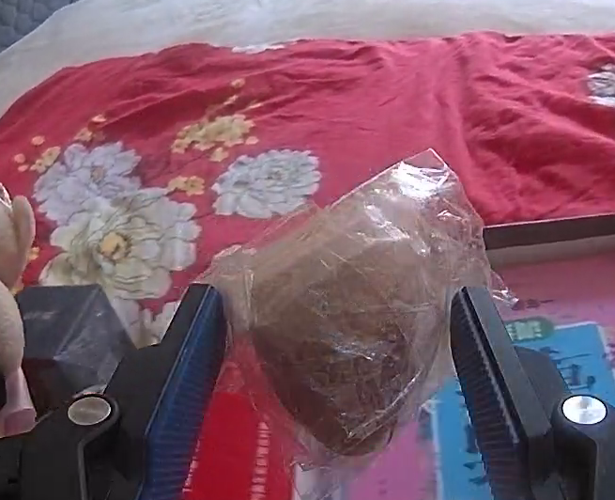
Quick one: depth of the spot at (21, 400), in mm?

155

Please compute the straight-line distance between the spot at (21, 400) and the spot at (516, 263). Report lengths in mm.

337

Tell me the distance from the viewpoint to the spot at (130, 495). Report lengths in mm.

72

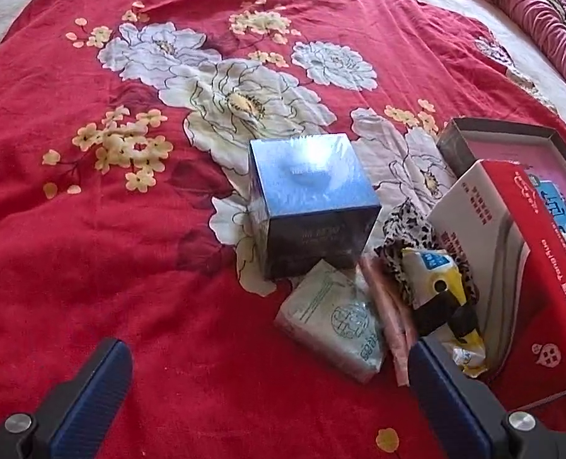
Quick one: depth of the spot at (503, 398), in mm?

232

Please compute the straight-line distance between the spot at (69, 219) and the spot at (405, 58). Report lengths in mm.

473

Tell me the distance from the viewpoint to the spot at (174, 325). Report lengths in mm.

239

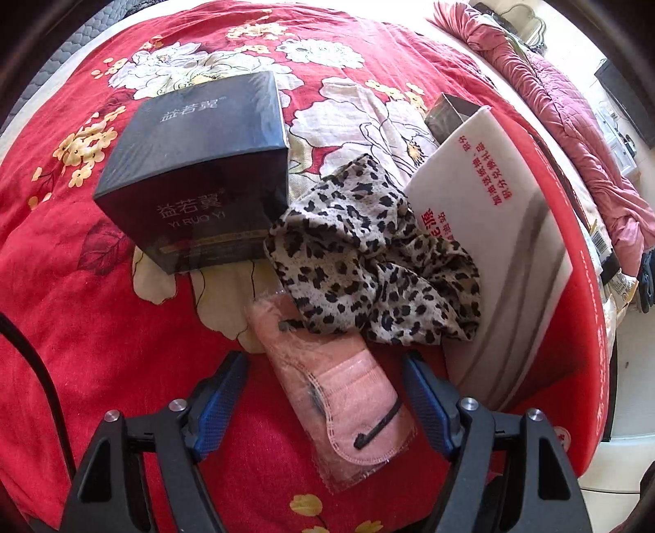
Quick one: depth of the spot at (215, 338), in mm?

114

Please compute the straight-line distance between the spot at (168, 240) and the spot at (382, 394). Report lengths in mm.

116

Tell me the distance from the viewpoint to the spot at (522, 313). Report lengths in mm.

77

